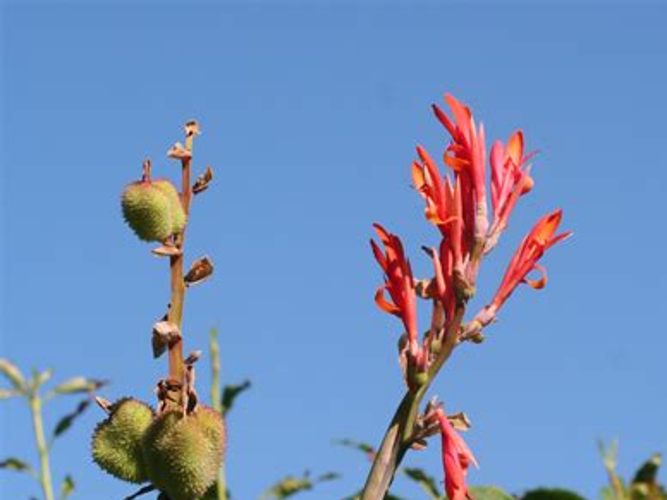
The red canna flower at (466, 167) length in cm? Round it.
Probably 5 cm.
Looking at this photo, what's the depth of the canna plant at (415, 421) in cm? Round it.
Close to 63 cm.
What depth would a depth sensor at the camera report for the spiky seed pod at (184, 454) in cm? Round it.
Depth: 60 cm.
